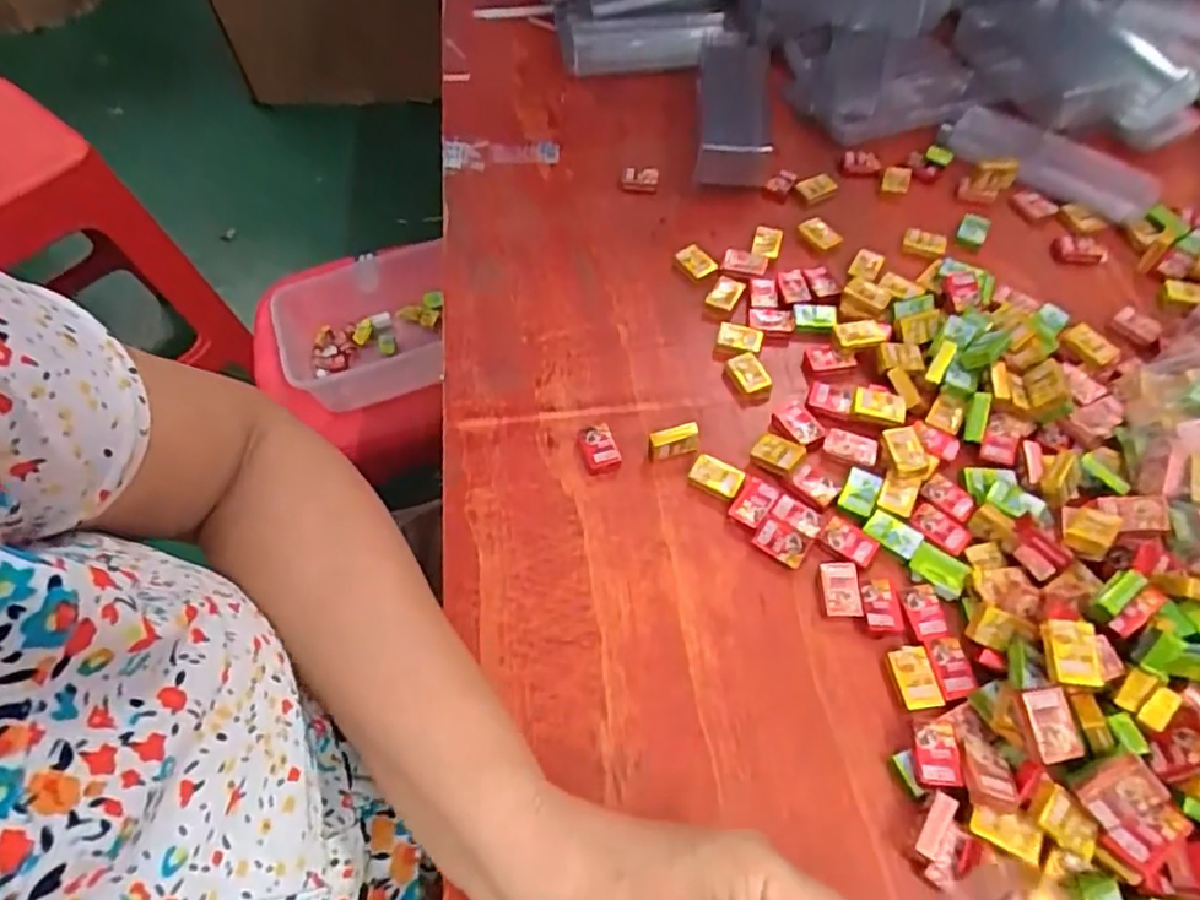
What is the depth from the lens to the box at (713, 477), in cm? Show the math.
Edge pixels: (692, 465), (740, 488)
True size across the view ≈ 2.7 cm
Size in the image = √((740 - 692)² + (488 - 465)²) = 53 px
Focal length ≈ 720 px
Distance = focal length × true size / size in the image = 720 × 2.7 / 53 = 36.7 cm
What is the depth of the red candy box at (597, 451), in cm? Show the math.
Edge pixels: (589, 426), (607, 471)
True size across the view ≈ 2.6 cm
Size in the image = √((607 - 589)² + (471 - 426)²) = 48 px
Distance = focal length × true size / size in the image = 720 × 2.6 / 48 = 39.0 cm
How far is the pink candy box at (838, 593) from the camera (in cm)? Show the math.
Edge pixels: (840, 562), (840, 617)
True size across the view ≈ 2.6 cm
Size in the image = 617 - 562 = 55 px
Distance = focal length × true size / size in the image = 720 × 2.6 / 55 = 34.0 cm
